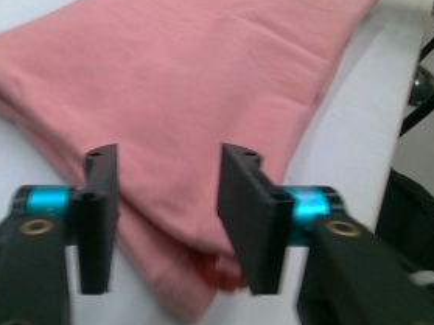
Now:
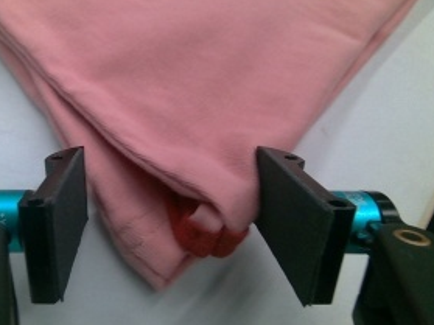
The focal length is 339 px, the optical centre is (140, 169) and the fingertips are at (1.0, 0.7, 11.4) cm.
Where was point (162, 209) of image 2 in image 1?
[186, 258]
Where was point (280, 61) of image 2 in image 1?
[254, 127]
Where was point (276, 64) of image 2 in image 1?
[251, 129]
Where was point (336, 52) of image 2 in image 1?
[292, 116]
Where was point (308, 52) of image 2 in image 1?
[273, 119]
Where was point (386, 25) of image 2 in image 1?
[322, 88]
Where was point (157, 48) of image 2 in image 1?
[164, 121]
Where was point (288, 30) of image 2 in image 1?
[254, 102]
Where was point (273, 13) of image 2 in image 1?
[243, 88]
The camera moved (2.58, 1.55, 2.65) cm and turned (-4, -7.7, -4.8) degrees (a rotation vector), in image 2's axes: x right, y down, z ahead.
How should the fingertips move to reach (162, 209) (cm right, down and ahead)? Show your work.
Same point in image 1: (186, 258)
Lens distortion: small
With the camera's turn undone = (186, 258) rotated by (4, 7.7, 4.8) degrees = (226, 241)
Shift in x = 226 - 162 = 64 px
Pixels from centre = 226 - 140 = 86 px
Depth = (focal length * move right - pixels from centre * move ahead) / shift = (339 * 2.58 - 86 * 2.65) / 64 = (874.62 - 227.9) / 64 = 646.72 / 64 = 10.1 cm
Right of the camera = (x - centre x) * depth / focal length = (162 - 140) * 10.1 / 339 = 0.7 cm
Down from the camera = (y - centre y) * depth / focal length = (209 - 169) * 10.1 / 339 = 1.2 cm
Offset = (right, down, depth) - fingertips = (0.7, 1.2, 10.1) - (1.0, 0.7, 11.4) = (-0.3, 0.5, -1.3) cm
Between the fingers? yes
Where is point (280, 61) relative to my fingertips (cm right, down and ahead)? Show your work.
Same point in image 1: (254, 127)
Lens distortion: small
With the camera's turn undone = (254, 127) rotated by (4, 7.7, 4.8) degrees = (313, 112)
Shift in y = 112 - 61 = 51 px
Pixels from centre = 112 - 169 = -57 px
Depth = (focal length * move down - pixels from centre * move ahead) / shift = (339 * 1.55 - (-57) * 2.65) / 51 = (525.45 - (-151.05)) / 51 = 676.5 / 51 = 13.3 cm
Right of the camera = (x - centre x) * depth / focal length = (280 - 140) * 13.3 / 339 = 5.5 cm
Down from the camera = (y - centre y) * depth / focal length = (61 - 169) * 13.3 / 339 = -4.2 cm
Offset = (right, down, depth) - fingertips = (5.5, -4.2, 13.3) - (1.0, 0.7, 11.4) = (4.5, -4.9, 1.9) cm
Between the fingers? no
